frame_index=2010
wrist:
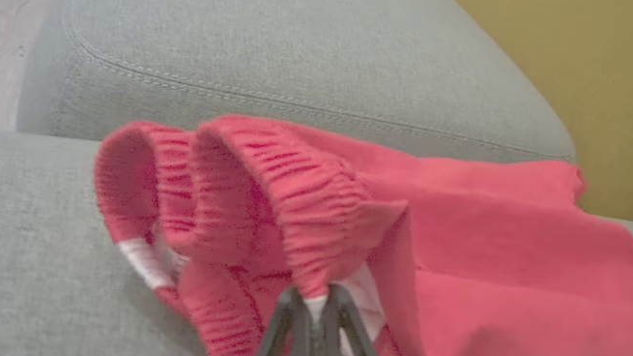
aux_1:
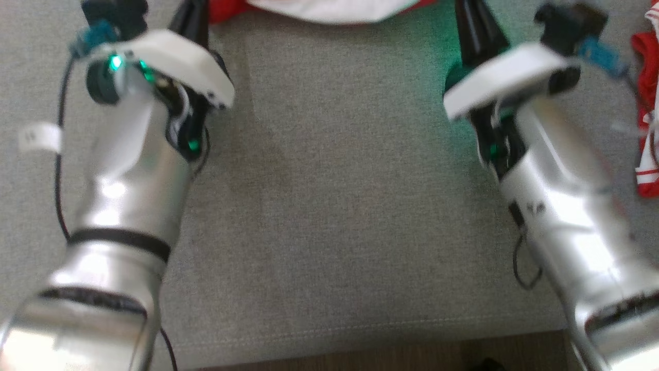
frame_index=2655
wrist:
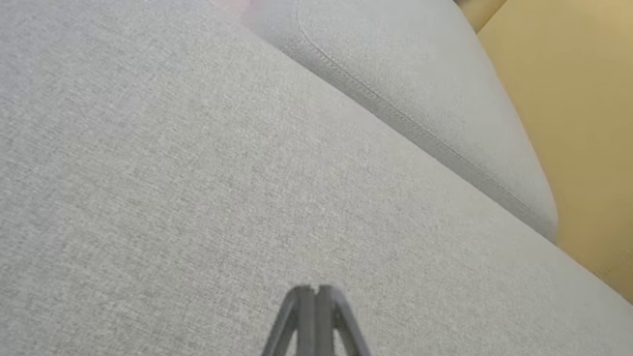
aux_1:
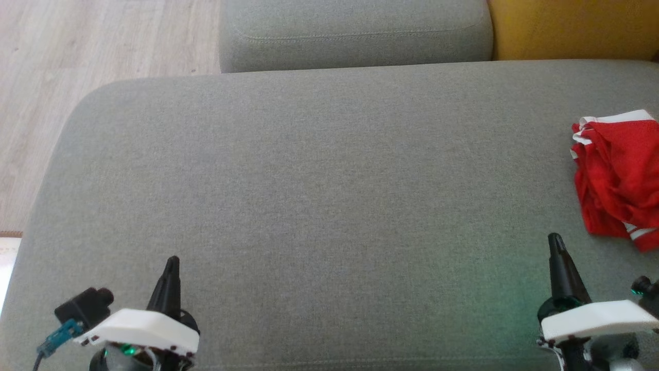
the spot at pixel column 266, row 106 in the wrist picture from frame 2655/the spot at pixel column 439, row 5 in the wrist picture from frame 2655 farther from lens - The spot at pixel column 439, row 5 in the wrist picture from frame 2655
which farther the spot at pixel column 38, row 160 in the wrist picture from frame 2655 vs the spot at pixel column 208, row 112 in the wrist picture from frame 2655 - The spot at pixel column 208, row 112 in the wrist picture from frame 2655
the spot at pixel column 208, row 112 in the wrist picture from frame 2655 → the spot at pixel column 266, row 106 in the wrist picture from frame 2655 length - 5.6 centimetres
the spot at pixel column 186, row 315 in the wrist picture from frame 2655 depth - 18.6 centimetres
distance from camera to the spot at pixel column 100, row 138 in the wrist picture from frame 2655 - 22.8 centimetres
